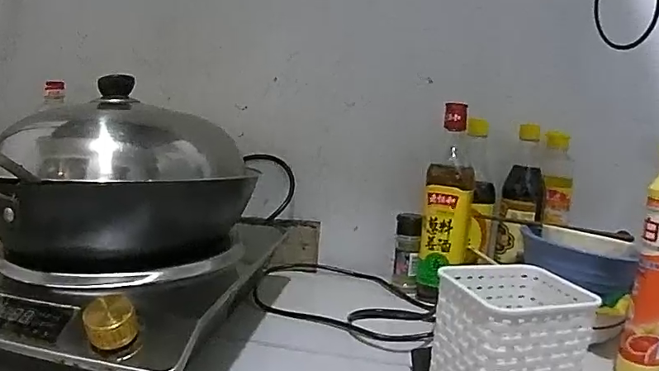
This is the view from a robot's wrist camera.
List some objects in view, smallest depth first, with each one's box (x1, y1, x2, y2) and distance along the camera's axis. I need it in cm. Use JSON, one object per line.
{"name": "blue bowl", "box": [522, 225, 638, 305], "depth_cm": 51.5}
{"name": "cooking wine bottle", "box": [417, 102, 475, 301], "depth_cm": 63.7}
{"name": "spice jar", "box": [391, 212, 423, 293], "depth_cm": 69.3}

